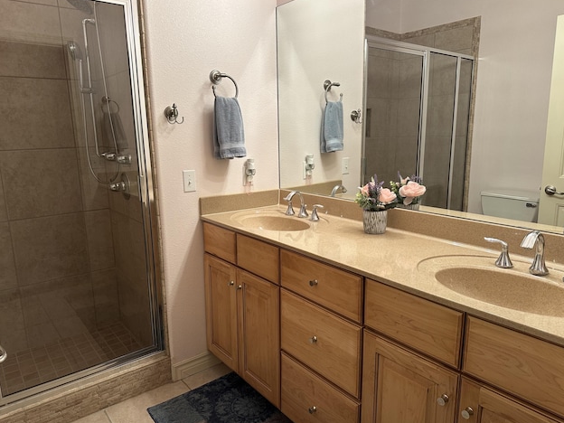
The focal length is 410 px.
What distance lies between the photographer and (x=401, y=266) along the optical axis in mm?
1398

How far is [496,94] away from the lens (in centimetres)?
154

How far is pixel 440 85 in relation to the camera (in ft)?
5.63

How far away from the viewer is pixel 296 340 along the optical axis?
66.8 inches

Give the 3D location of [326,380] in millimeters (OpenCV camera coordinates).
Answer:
(170, 645, 1577)

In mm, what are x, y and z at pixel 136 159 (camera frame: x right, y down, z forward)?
(-718, -257, 2048)

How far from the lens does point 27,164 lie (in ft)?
7.36

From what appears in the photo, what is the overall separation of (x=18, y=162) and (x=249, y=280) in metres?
1.42

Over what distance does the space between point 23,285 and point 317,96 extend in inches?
78.4

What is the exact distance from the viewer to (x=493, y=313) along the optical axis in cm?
103

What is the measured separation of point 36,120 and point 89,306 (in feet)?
3.60

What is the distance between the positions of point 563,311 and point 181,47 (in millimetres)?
1881

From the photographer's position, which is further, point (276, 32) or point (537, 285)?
point (276, 32)

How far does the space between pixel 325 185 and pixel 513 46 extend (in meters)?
1.12

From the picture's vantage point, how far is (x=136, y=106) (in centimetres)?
198

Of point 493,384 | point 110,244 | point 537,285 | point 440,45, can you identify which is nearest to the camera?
point 493,384

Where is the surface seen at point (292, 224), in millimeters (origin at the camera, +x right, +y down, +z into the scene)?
(55, 70, 2205)

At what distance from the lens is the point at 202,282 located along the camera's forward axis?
7.51 feet

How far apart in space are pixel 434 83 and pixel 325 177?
78 centimetres

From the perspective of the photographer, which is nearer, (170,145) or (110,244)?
(170,145)

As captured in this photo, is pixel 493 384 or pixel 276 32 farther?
pixel 276 32

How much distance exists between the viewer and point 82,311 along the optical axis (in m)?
2.47

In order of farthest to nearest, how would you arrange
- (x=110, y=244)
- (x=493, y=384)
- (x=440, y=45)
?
(x=110, y=244), (x=440, y=45), (x=493, y=384)
